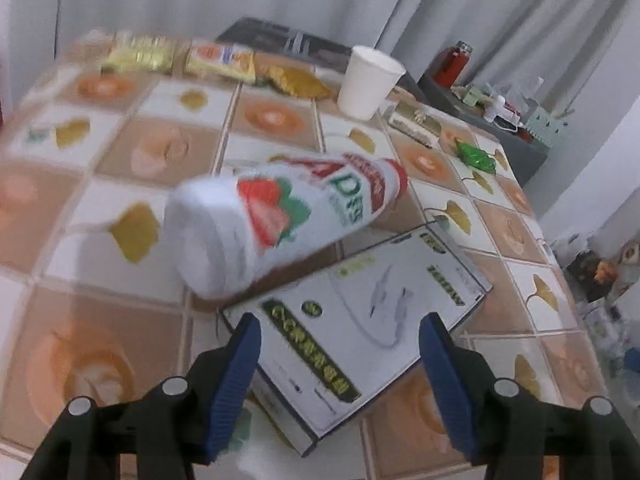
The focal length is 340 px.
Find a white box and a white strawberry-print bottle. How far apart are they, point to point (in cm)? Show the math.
White box: at (357, 326), depth ≈ 17.9 cm
White strawberry-print bottle: at (275, 221), depth ≈ 17.0 cm
Offset across the image ≈ 7.0 cm
Depth offset = 17.9 - 17.0 = 0.9 cm
Distance = sqrt(offset across the image^2 + depth offset^2) = sqrt(7.0^2 + 0.9^2) = 7.1 cm
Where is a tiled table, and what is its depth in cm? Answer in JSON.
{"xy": [86, 354], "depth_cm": 13.4}
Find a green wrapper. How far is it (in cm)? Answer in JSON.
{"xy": [474, 155], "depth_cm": 47.8}
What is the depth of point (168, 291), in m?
0.181
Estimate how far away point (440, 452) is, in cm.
17.3
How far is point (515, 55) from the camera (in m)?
1.159
